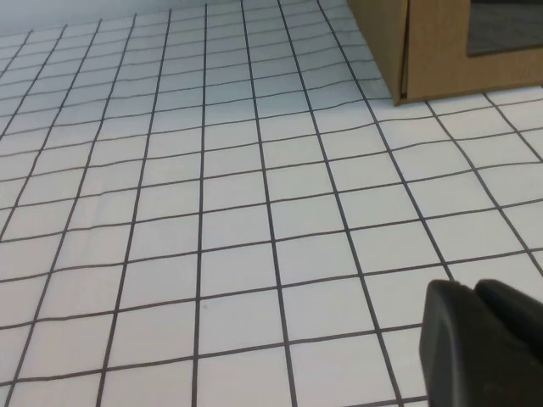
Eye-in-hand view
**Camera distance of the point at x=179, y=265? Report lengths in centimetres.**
~30.1 centimetres.

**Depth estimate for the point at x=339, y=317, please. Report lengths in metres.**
~0.257 metres.

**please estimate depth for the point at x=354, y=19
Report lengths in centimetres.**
~54.0 centimetres.

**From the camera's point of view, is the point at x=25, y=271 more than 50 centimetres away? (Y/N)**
N.

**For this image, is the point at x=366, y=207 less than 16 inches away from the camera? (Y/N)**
Y.

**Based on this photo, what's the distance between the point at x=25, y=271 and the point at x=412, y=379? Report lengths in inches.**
~9.0 inches.

